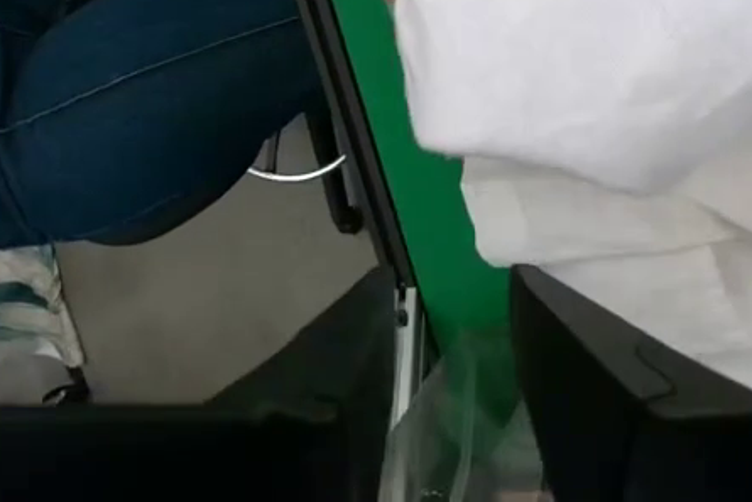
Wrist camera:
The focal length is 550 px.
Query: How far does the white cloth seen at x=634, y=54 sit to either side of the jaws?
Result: right by 4.6 centimeters
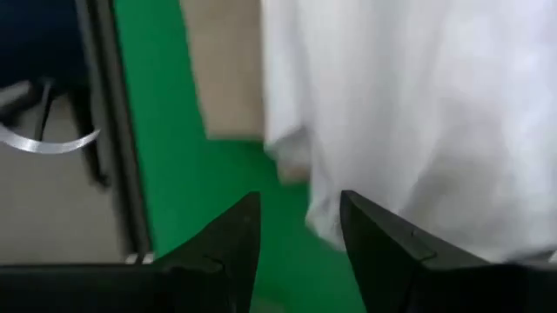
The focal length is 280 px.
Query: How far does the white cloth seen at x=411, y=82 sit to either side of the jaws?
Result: right by 5.1 centimeters
